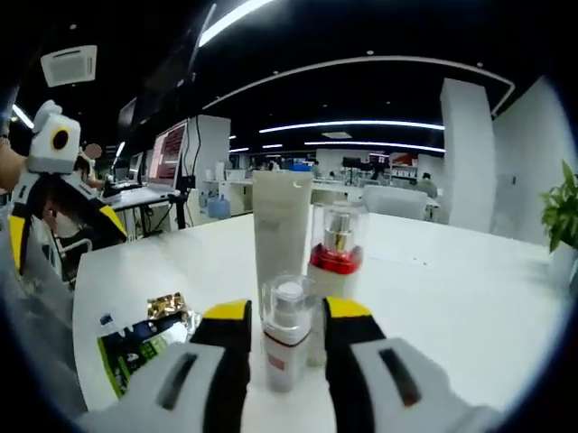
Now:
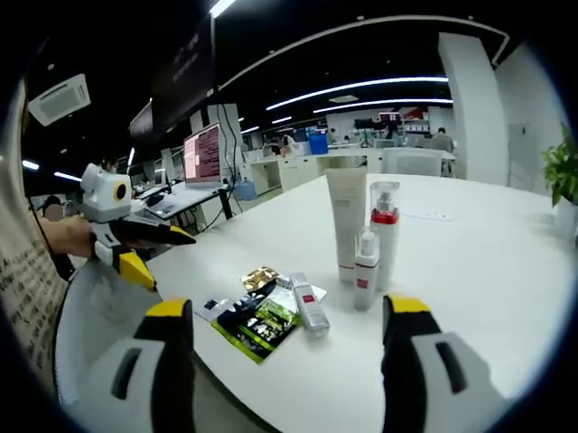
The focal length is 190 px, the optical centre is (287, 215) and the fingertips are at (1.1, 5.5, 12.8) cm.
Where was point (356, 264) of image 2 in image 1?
[265, 333]
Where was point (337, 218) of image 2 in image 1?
[259, 250]
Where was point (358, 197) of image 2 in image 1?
[294, 218]
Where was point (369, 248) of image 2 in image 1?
[289, 315]
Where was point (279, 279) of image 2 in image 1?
[186, 314]
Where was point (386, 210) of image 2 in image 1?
[341, 249]
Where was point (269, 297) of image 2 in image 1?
[163, 333]
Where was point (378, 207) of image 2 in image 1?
[326, 240]
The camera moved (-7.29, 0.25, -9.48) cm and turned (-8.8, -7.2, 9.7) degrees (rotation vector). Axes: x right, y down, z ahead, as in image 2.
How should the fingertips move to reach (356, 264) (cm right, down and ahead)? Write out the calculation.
In image 1: (265, 333)
Lens distortion: too large to triangulate
Depth ≈ 21.6 cm
Right of the camera ≈ 8.5 cm
Down from the camera ≈ 6.0 cm
Offset = (right, down, depth) - fingertips = (8.5, 6.0, 21.6) - (1.1, 5.5, 12.8) = (7.4, 0.5, 8.8) cm
Would the fingertips close on that exact spot? no
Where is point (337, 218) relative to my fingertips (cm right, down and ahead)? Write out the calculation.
In image 1: (259, 250)
Lens distortion: small
With the camera's turn undone = (259, 250) rotated by (8.8, 7.2, -9.7) degrees = (287, 222)
Disparity in x = 287 - 337 = -50 px
Pixels from centre = 287 - 287 = 0 px
Depth = (focal length × move right - pixels from centre × move ahead) / disparity = (190 × (-7.29) - 0 × (-9.48)) / (-50) = (-1385.1 - 0) / (-50) = -1385.1 / (-50) = 27.7 cm
Right of the camera ≈ 7.6 cm
Down from the camera ≈ 0.5 cm
Offset = (right, down, depth) - fingertips = (7.6, 0.5, 27.7) - (1.1, 5.5, 12.8) = (6.5, -5.0, 14.9) cm
Would the fingertips close on that exact spot? no
